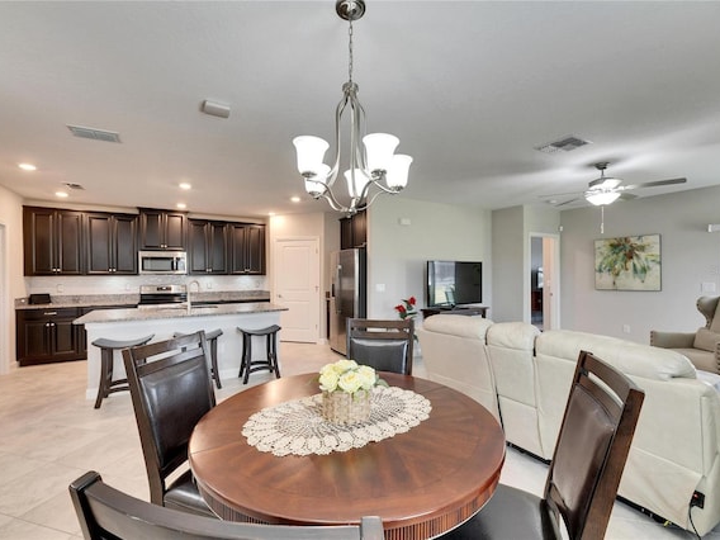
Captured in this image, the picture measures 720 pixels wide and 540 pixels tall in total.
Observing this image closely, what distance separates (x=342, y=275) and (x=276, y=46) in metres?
4.17

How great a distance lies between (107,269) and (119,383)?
2973 millimetres

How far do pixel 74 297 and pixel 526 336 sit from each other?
21.8 ft

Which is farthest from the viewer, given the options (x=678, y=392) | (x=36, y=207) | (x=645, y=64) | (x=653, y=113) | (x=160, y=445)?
(x=36, y=207)

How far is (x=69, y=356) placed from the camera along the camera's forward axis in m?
5.23

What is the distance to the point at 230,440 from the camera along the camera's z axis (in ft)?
3.93

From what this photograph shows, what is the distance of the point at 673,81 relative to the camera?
2.32 m

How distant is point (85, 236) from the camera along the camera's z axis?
18.3 feet

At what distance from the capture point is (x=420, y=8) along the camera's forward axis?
1623 mm

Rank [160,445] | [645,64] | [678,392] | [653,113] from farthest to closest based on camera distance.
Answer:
[653,113]
[645,64]
[678,392]
[160,445]

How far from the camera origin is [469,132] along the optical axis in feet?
10.2

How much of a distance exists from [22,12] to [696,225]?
293 inches

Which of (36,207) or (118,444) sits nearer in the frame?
(118,444)

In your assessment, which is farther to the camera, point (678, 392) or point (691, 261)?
point (691, 261)

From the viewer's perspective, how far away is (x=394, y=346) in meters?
2.29

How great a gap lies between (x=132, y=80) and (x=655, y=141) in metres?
4.27

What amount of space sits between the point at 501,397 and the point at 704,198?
16.6 feet

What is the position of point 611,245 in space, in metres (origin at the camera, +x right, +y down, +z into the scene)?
(4.30, -0.42, 6.24)

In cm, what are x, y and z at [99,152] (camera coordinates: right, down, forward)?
(-252, -113, 337)

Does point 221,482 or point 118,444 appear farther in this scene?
point 118,444

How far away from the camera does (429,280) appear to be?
5.66 m

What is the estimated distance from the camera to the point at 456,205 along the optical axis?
6.33 m

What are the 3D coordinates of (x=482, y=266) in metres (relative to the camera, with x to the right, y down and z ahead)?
(2.17, -0.06, 6.42)
